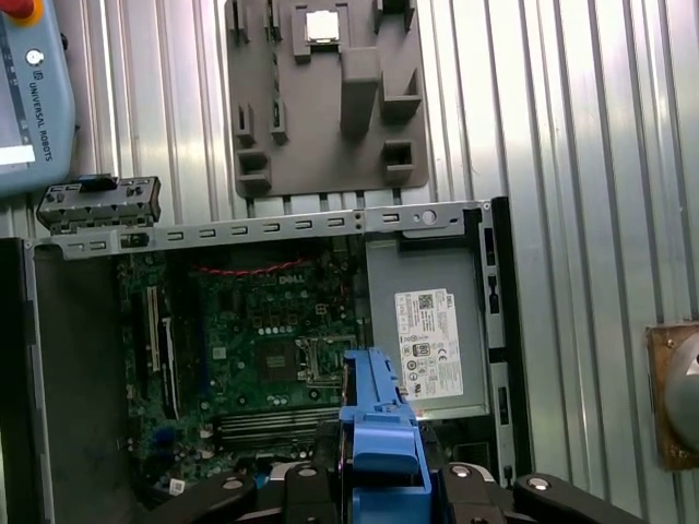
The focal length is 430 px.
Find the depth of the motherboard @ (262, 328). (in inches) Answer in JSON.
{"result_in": 17.6}
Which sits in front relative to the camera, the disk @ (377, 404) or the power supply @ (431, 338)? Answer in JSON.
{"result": "disk"}
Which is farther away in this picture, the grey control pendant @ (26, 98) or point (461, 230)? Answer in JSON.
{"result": "grey control pendant @ (26, 98)"}
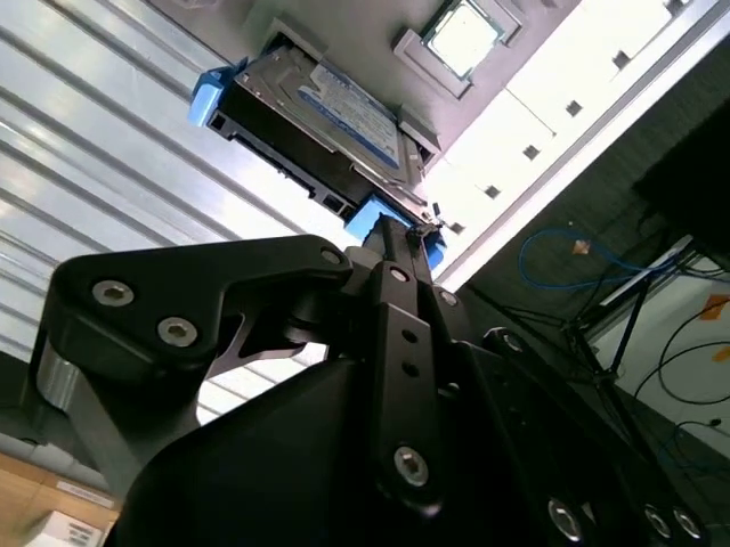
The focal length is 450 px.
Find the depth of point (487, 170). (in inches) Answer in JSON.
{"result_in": 13.3}
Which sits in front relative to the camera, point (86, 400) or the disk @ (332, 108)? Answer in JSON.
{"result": "point (86, 400)"}
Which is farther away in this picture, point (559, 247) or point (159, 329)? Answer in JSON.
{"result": "point (559, 247)"}
